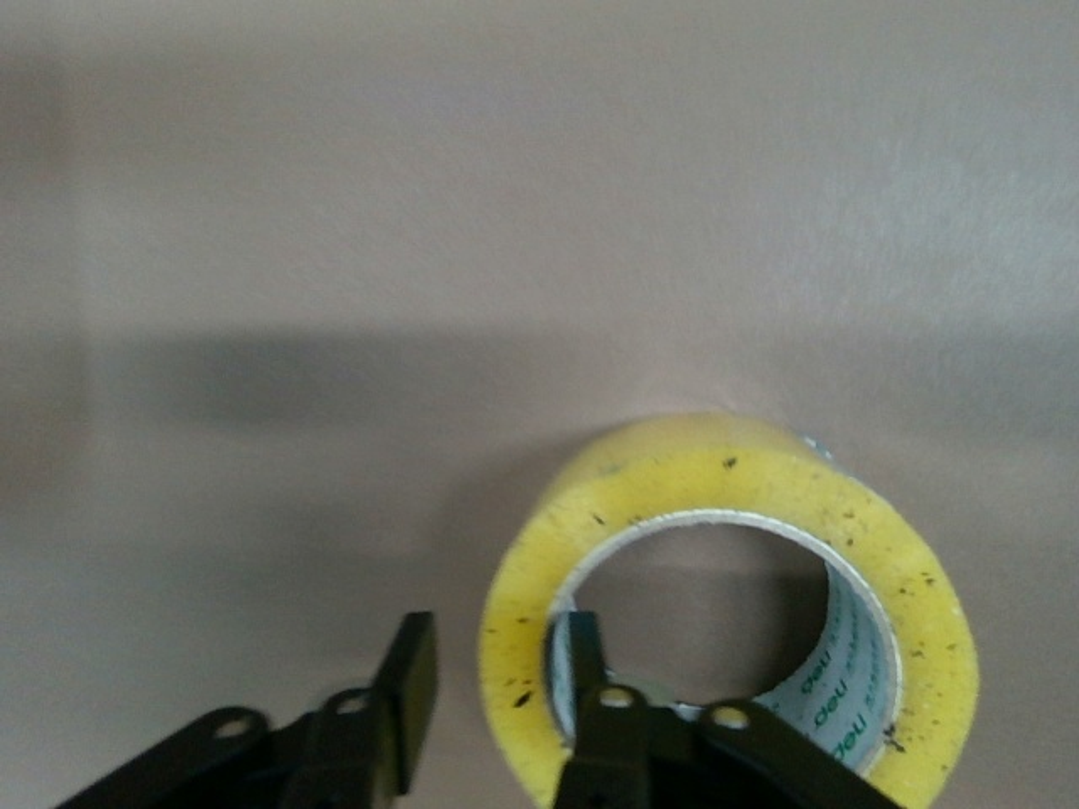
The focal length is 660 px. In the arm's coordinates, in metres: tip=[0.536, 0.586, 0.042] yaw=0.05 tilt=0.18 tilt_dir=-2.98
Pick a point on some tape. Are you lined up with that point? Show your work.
Tape: at (882, 695)
Going straight down, the gripper lands at: (500, 644)
Offset right in the picture ~ 0.092 m
Offset up in the picture ~ -0.008 m
Picture right, in the arm's axes = (cos(yaw), sin(yaw)) = (cos(0.05), sin(0.05)) = (0.999, 0.050)
Picture up, in the arm's axes = (-sin(yaw), cos(yaw)) = (-0.050, 0.999)
Move = offset right * picture right + offset up * picture up = 0.092 * (0.999, 0.050) + (-0.008) * (-0.050, 0.999) = (0.092, -0.003) m
Goal = tip + move = (0.536, 0.586) + (0.092, -0.003) = (0.628, 0.583) m
Length of the move = sqrt(0.092**2 + (-0.003)**2) = 0.092 m
Lined up (within 0.02 m)? 0.092 >= 0.02, so no
